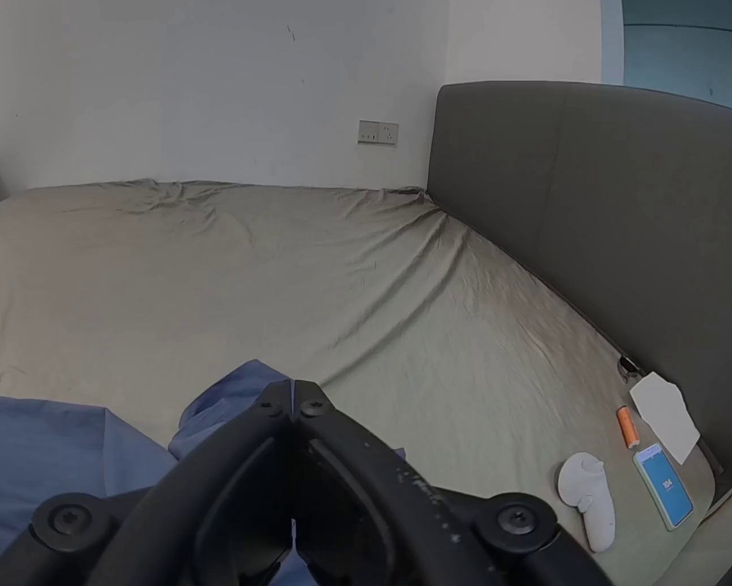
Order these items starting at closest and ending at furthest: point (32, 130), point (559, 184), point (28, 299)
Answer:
point (28, 299), point (559, 184), point (32, 130)

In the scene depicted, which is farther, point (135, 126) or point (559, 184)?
point (135, 126)

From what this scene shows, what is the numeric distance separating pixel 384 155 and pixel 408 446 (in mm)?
1253

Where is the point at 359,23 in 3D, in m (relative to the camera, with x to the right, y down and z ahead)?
(0.029, -1.083, 1.008)

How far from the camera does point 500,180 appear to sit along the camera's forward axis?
2.982ft

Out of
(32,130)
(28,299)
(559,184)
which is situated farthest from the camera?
(32,130)

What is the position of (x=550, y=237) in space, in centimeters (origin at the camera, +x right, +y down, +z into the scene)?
(47.5, -12.0, 74.2)

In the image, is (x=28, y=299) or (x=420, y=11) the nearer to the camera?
(x=28, y=299)

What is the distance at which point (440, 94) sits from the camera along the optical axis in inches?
46.41

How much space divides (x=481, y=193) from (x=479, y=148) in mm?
154

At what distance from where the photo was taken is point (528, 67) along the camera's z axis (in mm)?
760

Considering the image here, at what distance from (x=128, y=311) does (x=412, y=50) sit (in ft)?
4.623

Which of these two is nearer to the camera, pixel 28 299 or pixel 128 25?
pixel 28 299

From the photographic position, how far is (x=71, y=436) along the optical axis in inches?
9.65

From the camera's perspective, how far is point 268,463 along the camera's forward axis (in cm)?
7.7

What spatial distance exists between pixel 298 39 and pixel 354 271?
3.299 feet

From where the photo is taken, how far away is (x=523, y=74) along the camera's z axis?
0.788m

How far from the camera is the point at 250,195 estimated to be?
3.672 ft

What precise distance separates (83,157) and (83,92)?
0.306 metres

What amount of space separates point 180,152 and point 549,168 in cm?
134.0

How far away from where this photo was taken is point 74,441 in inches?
9.53

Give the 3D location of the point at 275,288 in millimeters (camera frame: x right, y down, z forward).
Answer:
(-175, -7, 609)

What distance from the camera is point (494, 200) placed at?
0.954m
